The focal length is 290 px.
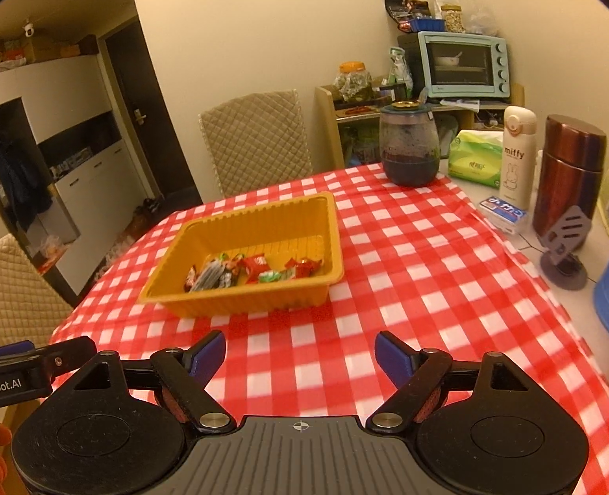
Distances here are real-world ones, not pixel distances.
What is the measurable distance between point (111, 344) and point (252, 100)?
41.96 inches

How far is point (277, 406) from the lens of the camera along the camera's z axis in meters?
0.267

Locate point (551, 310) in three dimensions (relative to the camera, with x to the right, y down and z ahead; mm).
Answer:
(308, 72, 263)

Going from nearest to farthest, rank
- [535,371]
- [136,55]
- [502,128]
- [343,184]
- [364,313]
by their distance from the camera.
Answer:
1. [535,371]
2. [364,313]
3. [343,184]
4. [502,128]
5. [136,55]

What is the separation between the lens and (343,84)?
1131mm

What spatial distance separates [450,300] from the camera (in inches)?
12.83

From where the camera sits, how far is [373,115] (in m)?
0.995

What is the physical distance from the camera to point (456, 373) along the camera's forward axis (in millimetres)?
79

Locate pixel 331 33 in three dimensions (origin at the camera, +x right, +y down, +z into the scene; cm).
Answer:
(12.9, -101.7, 112.0)

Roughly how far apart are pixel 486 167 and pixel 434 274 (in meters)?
0.326

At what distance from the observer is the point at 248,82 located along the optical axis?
1237mm

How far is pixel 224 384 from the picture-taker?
0.981 feet

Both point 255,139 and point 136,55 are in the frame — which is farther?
point 136,55

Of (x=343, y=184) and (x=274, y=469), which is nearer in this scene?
(x=274, y=469)

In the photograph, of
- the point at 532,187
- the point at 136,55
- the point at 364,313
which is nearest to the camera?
the point at 364,313

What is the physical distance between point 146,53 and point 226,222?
9.958 feet

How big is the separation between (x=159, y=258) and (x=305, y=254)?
1.047ft

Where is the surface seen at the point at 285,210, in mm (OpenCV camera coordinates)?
(-32, -61, 484)

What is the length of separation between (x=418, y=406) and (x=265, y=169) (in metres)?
1.264

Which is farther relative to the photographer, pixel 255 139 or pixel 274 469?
pixel 255 139

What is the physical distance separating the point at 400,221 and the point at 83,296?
2.354m

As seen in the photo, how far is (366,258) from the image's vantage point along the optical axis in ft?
1.381

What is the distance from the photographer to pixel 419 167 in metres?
0.536
